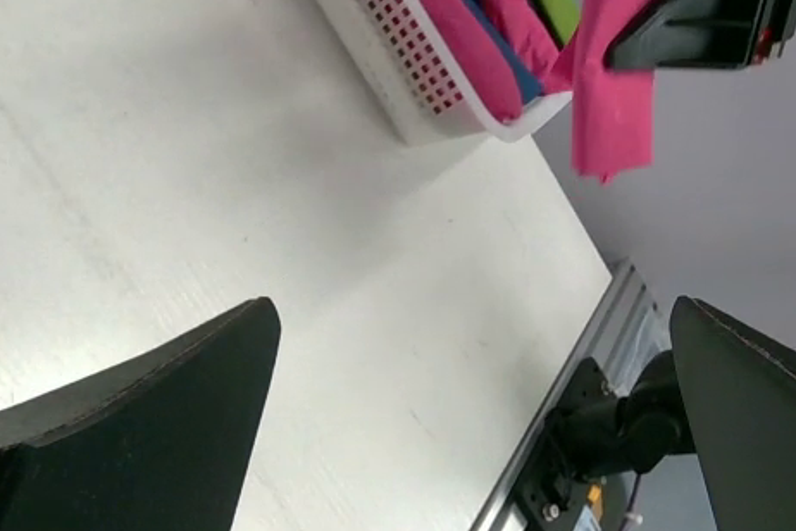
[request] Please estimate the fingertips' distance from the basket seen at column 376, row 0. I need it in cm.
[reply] The fingertips are 42 cm from the basket seen at column 376, row 0.
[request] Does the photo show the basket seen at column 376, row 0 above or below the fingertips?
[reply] In the photo, the basket seen at column 376, row 0 is above the fingertips.
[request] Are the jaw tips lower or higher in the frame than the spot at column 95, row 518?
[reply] The jaw tips are higher in the frame.
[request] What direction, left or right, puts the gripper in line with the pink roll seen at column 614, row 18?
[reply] Right, I think.
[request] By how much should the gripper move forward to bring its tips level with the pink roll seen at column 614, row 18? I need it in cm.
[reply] Around 21 cm forward.
